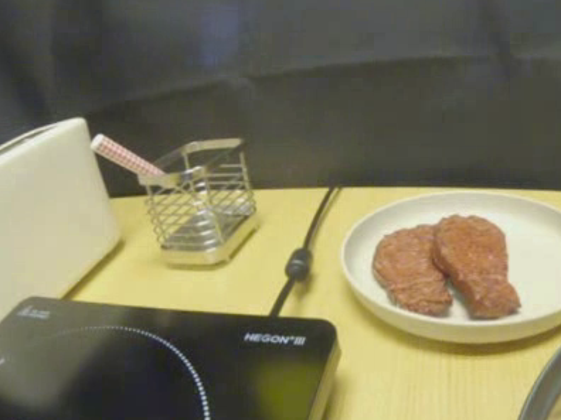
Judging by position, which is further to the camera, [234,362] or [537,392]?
[234,362]

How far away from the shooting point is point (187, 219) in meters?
0.466

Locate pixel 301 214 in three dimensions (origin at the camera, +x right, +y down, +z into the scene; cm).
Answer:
(2.4, 0.6, 52.9)

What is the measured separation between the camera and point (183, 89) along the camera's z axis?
0.624m

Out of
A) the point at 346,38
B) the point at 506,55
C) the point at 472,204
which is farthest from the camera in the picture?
the point at 346,38

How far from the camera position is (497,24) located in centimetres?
45.3

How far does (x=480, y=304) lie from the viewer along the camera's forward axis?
279 millimetres

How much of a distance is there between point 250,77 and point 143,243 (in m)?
0.269

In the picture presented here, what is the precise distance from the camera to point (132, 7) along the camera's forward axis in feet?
1.944

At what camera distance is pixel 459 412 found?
220mm

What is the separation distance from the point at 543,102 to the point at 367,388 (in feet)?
1.421

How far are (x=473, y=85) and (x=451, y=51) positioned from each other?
56 millimetres

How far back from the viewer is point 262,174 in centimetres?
63.9

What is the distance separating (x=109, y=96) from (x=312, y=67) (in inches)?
12.99

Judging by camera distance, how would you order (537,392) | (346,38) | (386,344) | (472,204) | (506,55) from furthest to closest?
(346,38) → (506,55) → (472,204) → (386,344) → (537,392)

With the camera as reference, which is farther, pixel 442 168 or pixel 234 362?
pixel 442 168

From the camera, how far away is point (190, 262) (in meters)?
0.448

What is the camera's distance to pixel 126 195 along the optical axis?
72.8 cm

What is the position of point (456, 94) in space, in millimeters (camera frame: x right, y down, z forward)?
(200, -166, 505)

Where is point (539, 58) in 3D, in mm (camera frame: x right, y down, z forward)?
(282, -219, 448)

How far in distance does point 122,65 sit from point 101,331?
507 millimetres

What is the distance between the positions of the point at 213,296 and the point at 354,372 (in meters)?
0.168

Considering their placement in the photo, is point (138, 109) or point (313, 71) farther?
point (138, 109)
